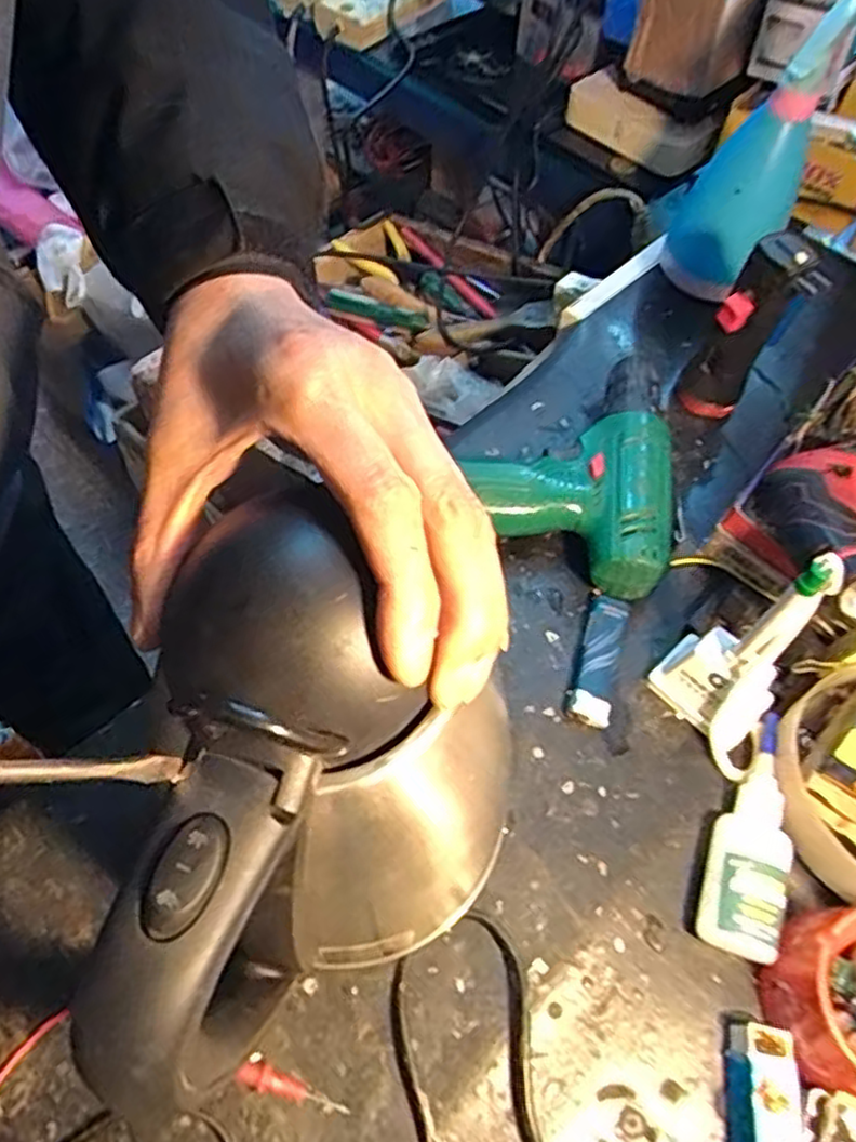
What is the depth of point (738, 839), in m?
0.399
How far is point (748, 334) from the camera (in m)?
0.508
